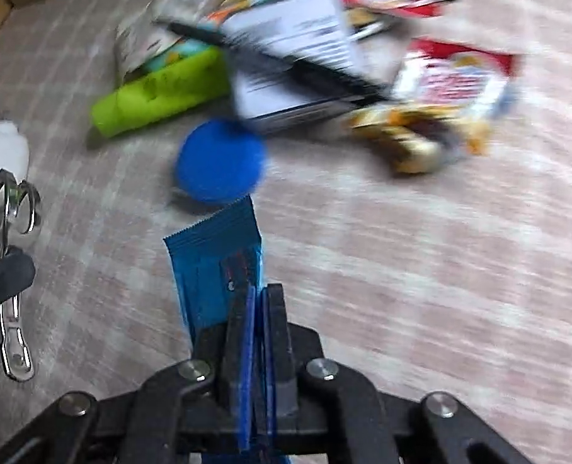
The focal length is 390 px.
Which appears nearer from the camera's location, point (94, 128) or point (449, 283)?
point (449, 283)

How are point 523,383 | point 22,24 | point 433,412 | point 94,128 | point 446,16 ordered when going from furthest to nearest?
point 22,24, point 94,128, point 446,16, point 523,383, point 433,412

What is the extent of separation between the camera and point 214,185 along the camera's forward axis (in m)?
0.197

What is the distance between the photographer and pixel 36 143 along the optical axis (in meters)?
0.255

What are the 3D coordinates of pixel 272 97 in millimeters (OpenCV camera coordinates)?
(-6, -66, 183)

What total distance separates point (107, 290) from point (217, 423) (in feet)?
0.545

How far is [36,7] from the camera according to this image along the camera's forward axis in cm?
32.9

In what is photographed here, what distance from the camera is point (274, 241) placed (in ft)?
0.624

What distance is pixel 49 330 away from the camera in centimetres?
21.2

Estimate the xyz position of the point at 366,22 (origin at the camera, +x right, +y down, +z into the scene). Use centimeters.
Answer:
(5.0, -12.4, 20.5)

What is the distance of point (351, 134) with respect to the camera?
19.4cm

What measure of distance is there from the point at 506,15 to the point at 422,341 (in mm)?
200

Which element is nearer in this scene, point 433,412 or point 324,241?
point 433,412

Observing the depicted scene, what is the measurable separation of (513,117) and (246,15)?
153 millimetres

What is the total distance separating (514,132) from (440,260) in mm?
80

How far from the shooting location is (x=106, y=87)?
25.1 cm

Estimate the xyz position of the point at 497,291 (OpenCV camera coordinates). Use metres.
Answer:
(0.097, 0.029, 0.157)

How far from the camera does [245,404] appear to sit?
0.073m

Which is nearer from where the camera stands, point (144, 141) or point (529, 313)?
point (529, 313)

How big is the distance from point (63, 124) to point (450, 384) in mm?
300

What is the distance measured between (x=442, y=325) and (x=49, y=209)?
0.253 metres

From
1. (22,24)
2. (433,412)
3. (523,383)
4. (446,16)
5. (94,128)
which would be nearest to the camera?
(433,412)

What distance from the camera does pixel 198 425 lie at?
0.220 feet
